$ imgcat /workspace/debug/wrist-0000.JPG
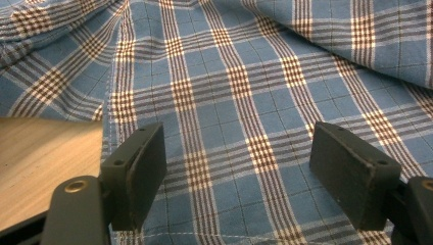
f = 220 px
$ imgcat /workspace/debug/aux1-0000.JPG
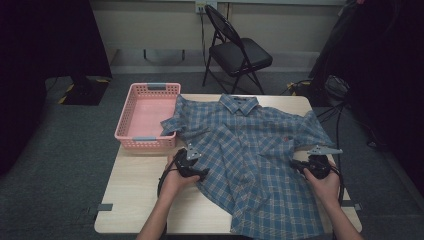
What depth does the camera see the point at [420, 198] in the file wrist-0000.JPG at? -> 5.4 centimeters
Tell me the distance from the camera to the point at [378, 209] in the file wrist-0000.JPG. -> 6.4 centimeters
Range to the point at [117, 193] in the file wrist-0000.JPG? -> 6.6 centimeters
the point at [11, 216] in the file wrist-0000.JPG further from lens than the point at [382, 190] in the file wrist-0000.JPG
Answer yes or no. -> Yes
